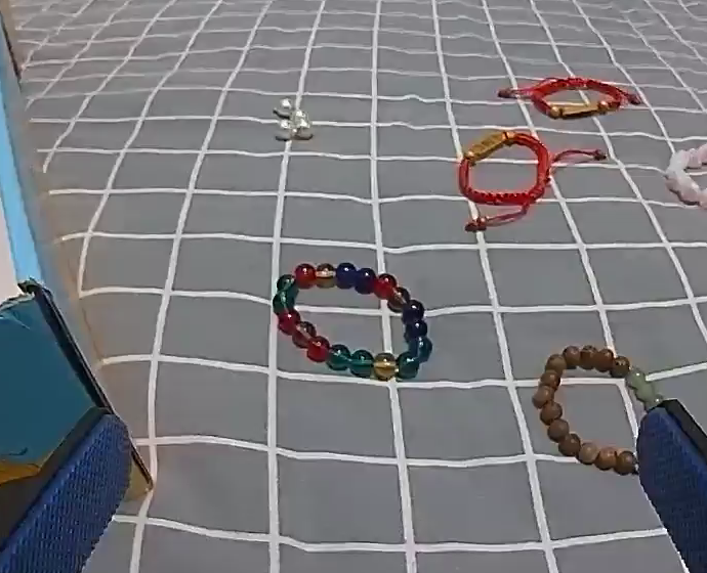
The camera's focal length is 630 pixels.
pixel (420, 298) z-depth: 282 mm
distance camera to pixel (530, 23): 510 mm
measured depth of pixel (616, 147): 365 mm
